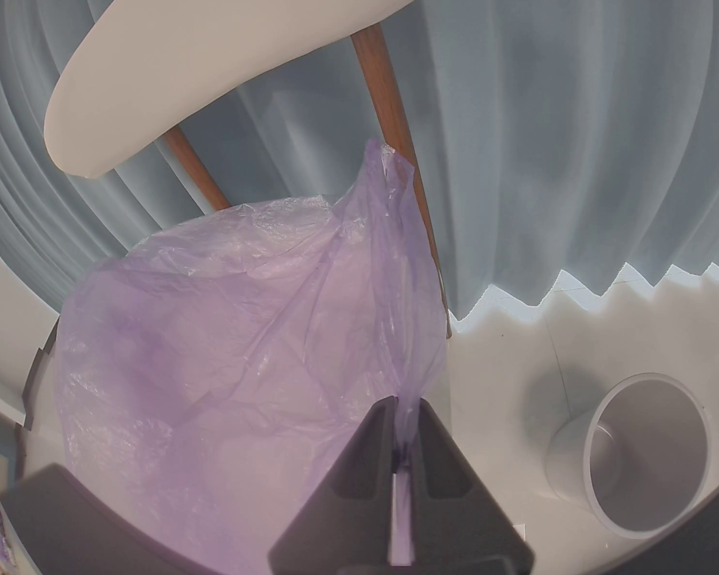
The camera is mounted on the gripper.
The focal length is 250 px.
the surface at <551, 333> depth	50.9 centimeters
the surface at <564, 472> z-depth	26.5 centimeters
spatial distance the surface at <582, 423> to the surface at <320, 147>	58.0 centimeters
